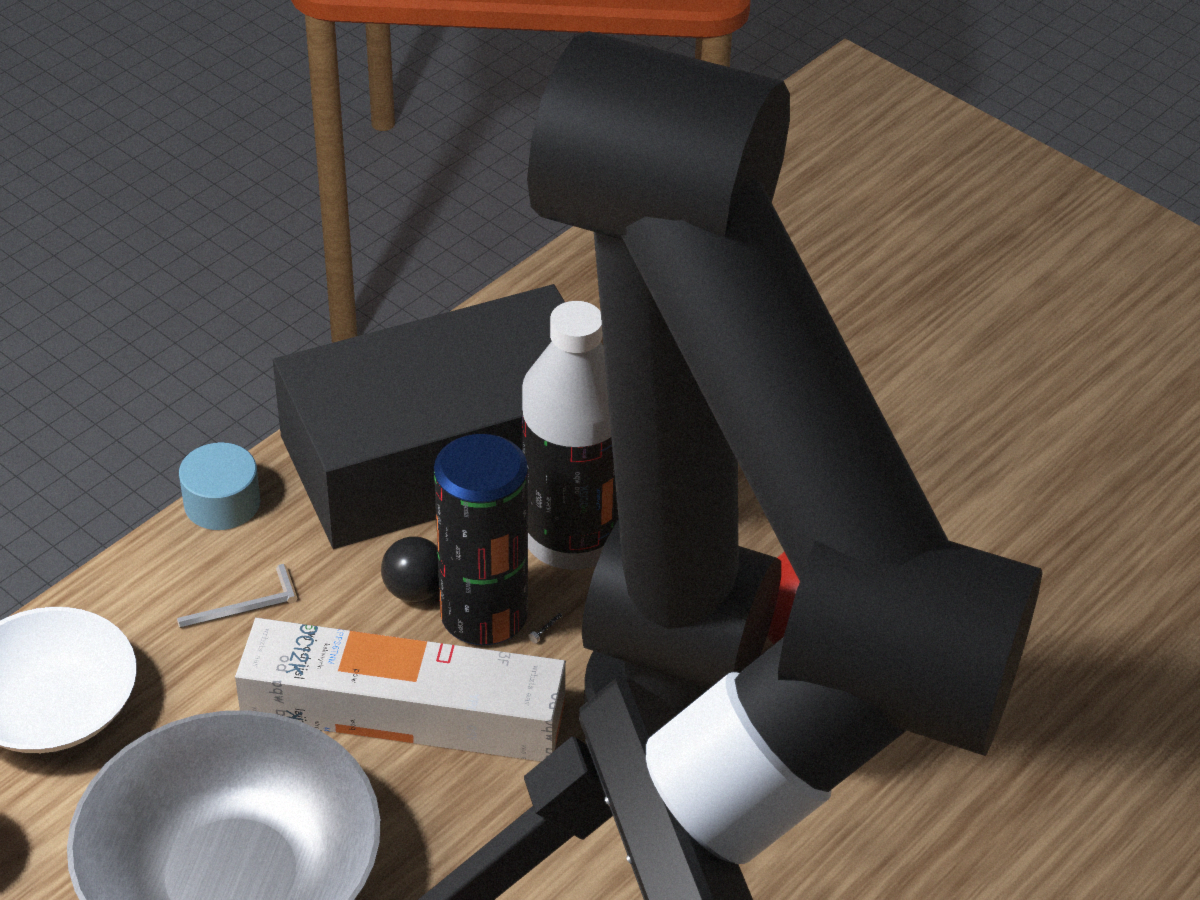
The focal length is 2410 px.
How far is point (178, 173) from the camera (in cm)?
279.7
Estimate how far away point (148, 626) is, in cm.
144.7
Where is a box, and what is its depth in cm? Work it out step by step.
Location: (404, 689)
Endpoints: (239, 666), (562, 712)
Apparent span = sqrt((562 - 239)^2 + (712 - 666)^2) = 326 px
Actual span ≈ 18.7 cm
Depth = focal length * actual span / apparent span = 2410 * 18.7 / 326 = 138.2 cm
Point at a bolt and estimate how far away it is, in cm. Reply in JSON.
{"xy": [536, 635], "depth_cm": 144.0}
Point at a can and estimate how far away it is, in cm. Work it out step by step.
Location: (482, 538)
Endpoints: (437, 539), (527, 539)
Apparent span = 527 - 437 = 90 px
Actual span ≈ 5.2 cm
Depth = focal length * actual span / apparent span = 2410 * 5.2 / 90 = 139.2 cm
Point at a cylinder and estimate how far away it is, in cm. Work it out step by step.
Location: (219, 486)
Endpoints: (214, 443), (225, 529)
Apparent span = sqrt((225 - 214)^2 + (529 - 443)^2) = 87 px
Actual span ≈ 5.5 cm
Depth = focal length * actual span / apparent span = 2410 * 5.5 / 87 = 152.4 cm
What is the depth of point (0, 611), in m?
2.33
